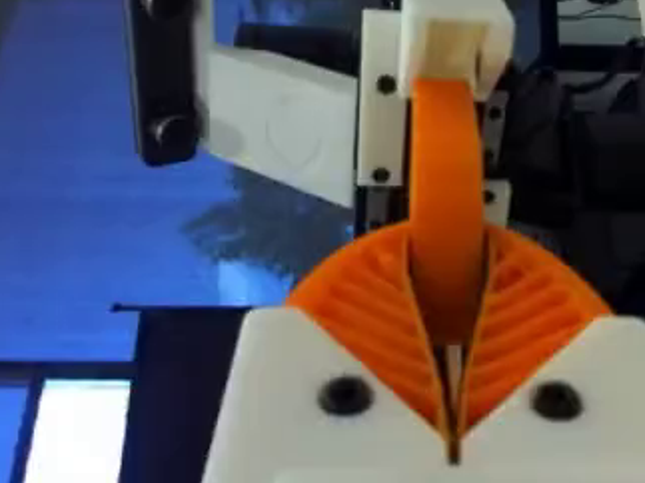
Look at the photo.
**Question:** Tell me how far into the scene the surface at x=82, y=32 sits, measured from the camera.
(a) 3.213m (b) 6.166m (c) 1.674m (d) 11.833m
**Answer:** a

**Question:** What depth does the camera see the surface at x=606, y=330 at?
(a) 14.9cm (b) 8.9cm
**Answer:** a

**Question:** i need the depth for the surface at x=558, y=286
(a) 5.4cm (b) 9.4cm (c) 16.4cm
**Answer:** c

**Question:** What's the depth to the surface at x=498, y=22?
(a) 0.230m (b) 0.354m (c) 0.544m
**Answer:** a

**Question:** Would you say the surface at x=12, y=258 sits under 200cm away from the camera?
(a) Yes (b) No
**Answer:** b

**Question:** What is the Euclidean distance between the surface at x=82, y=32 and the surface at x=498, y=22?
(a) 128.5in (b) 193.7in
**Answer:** a

